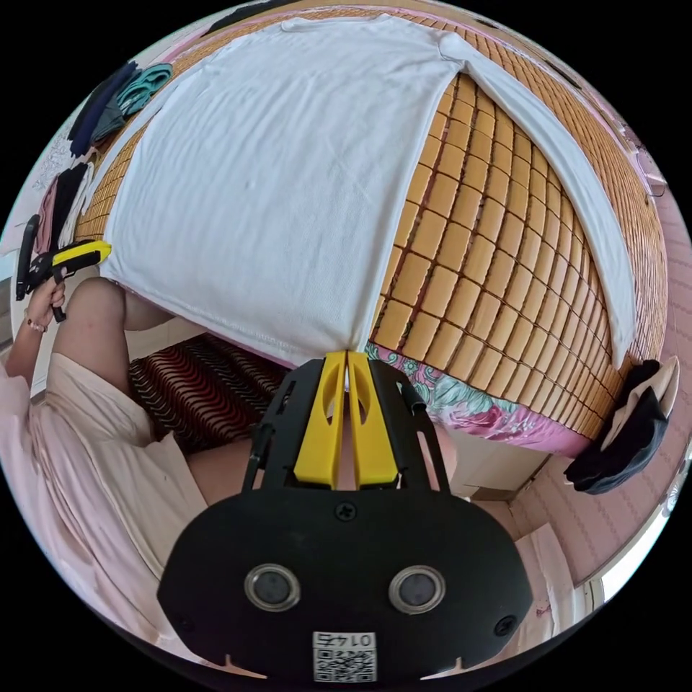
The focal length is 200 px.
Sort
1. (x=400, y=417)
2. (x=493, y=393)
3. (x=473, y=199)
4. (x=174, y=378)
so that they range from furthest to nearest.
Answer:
(x=174, y=378)
(x=493, y=393)
(x=473, y=199)
(x=400, y=417)

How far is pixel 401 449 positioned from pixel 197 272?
23.4cm

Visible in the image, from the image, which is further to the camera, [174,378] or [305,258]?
[174,378]

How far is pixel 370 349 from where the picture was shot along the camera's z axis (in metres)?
0.178

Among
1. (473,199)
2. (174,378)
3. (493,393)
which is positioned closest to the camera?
(473,199)

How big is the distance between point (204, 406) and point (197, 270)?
26.7cm

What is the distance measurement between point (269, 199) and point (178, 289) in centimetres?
14.4

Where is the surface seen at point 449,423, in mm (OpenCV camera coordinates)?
(119, 83, 206)

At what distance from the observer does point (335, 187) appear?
0.437 ft

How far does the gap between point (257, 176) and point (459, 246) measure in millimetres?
190

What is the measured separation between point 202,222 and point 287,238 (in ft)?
0.341

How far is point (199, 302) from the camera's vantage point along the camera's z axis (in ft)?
0.592

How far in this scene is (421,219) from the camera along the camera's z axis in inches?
5.43

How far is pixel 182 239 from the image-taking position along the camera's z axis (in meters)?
0.158

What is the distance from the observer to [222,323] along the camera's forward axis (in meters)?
0.185

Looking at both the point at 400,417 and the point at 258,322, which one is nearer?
the point at 400,417

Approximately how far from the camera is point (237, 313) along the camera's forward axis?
0.178 metres

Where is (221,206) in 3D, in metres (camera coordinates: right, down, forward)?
(-0.121, -0.140, 0.145)

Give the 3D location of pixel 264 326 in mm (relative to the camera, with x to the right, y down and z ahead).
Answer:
(-75, -23, 178)

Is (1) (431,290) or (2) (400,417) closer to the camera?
(2) (400,417)

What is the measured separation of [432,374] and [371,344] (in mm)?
64

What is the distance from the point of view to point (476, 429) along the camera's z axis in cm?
20.7

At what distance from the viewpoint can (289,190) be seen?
13.7cm
